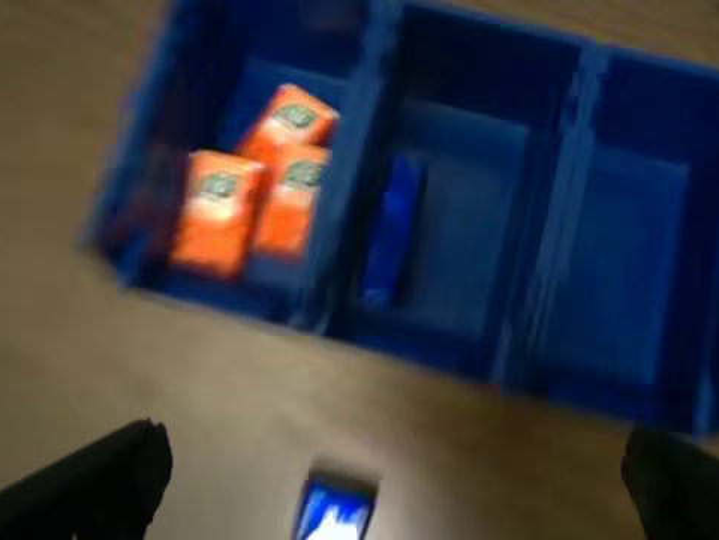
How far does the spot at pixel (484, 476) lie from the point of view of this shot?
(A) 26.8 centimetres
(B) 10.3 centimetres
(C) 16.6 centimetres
A

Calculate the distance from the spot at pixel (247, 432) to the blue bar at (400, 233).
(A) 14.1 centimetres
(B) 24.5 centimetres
A

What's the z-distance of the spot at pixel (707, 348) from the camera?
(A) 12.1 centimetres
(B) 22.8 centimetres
B

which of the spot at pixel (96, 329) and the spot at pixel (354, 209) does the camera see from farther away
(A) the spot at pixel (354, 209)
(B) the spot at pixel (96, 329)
B

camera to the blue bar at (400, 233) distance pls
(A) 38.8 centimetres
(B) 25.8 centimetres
B

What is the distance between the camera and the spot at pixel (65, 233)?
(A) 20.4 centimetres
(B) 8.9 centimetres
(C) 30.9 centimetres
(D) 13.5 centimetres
C

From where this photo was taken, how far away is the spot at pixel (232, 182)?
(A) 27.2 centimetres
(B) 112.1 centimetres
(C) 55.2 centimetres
A

